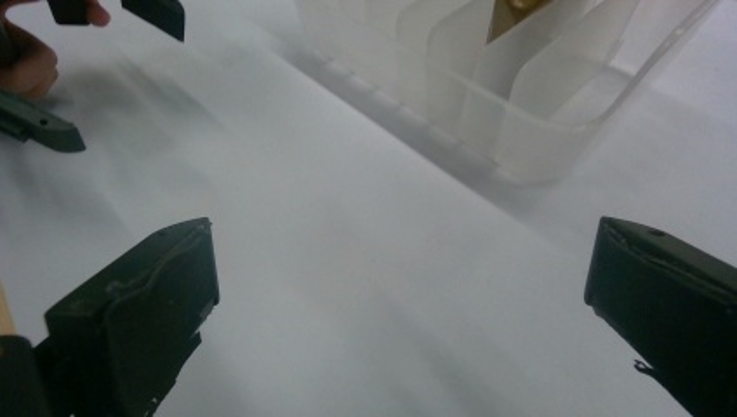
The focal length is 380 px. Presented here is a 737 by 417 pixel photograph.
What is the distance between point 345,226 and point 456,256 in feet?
0.197

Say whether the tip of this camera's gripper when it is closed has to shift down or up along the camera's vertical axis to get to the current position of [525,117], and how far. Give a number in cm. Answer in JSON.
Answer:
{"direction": "up", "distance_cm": 4.7}

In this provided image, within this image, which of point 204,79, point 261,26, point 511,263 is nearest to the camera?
point 511,263

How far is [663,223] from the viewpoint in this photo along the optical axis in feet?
0.632

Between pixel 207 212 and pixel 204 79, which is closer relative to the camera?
pixel 207 212

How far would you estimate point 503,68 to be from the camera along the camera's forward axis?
193 millimetres

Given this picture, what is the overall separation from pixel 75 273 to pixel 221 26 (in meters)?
0.226

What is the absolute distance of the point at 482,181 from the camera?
0.702ft

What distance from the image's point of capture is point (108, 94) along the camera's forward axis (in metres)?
0.277

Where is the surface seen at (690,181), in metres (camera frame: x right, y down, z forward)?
(0.177, -0.015, 0.206)

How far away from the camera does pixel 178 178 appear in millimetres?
231

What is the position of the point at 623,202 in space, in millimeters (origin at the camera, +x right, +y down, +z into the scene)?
(136, -3, 201)

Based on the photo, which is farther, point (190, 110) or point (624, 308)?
point (190, 110)

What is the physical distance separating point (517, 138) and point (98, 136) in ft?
0.870

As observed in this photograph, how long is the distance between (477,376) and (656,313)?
103mm

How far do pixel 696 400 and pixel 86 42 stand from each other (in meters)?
0.421

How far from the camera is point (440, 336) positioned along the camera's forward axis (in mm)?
169

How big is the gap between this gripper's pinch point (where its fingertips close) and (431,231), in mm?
90

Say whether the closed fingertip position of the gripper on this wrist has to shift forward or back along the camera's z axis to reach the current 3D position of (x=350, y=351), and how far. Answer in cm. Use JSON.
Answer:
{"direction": "forward", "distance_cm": 5.6}

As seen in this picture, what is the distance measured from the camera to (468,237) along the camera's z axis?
0.640ft

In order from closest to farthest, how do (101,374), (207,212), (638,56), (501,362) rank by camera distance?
(101,374) < (501,362) < (207,212) < (638,56)

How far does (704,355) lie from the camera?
0.061 meters

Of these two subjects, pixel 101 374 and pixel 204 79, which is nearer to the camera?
pixel 101 374

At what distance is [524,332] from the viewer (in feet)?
0.548

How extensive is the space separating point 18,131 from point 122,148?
0.074 metres

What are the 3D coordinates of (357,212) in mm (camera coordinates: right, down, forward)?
(-6, 3, 208)

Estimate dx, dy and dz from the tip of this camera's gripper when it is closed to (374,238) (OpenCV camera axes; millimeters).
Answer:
(-5, 10, 86)
